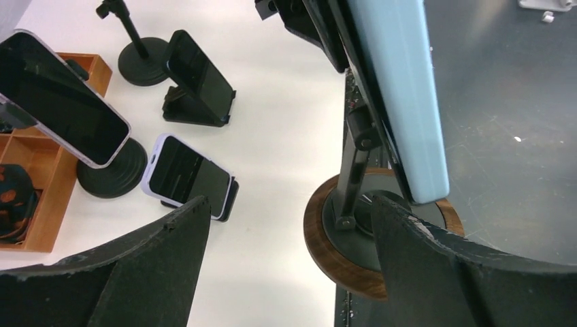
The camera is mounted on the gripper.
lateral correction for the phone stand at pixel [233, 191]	left
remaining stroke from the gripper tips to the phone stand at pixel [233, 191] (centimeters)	19.0
